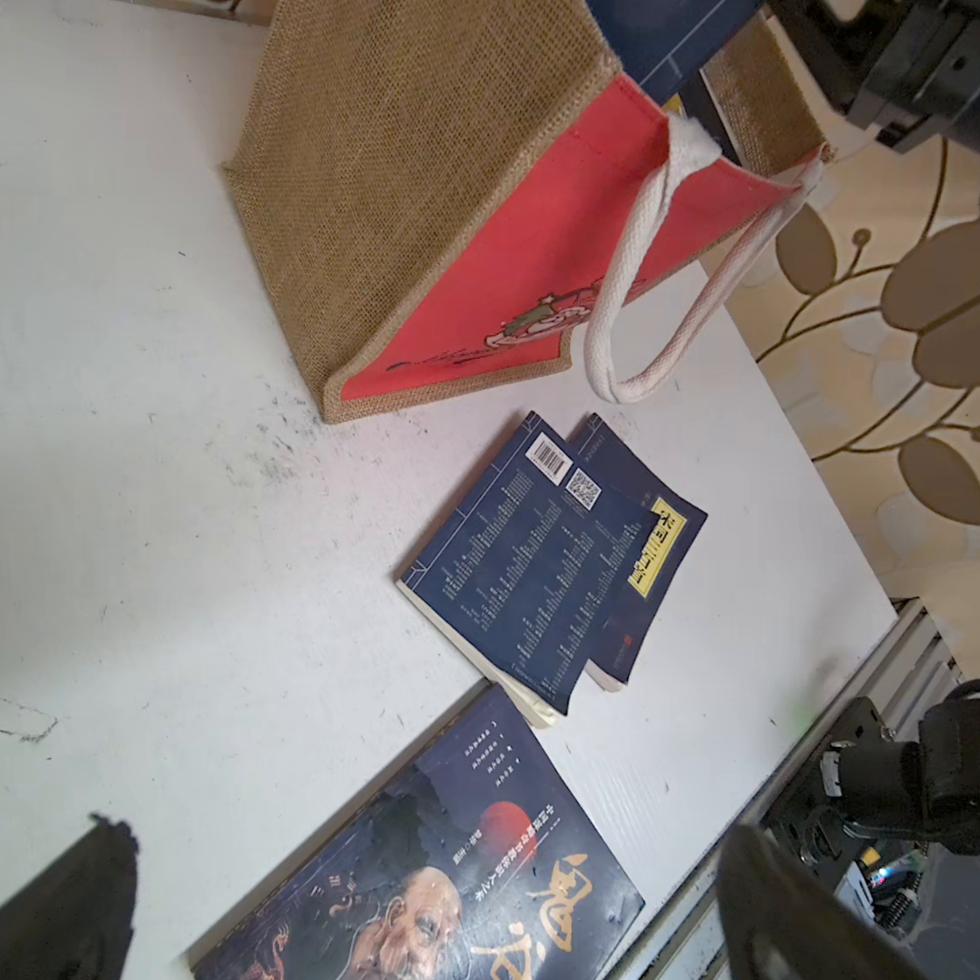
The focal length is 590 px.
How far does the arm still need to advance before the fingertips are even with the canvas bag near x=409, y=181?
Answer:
0.265 m.
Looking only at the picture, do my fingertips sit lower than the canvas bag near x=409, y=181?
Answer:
Yes.
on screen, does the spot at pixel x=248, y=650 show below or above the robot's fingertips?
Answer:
Above.
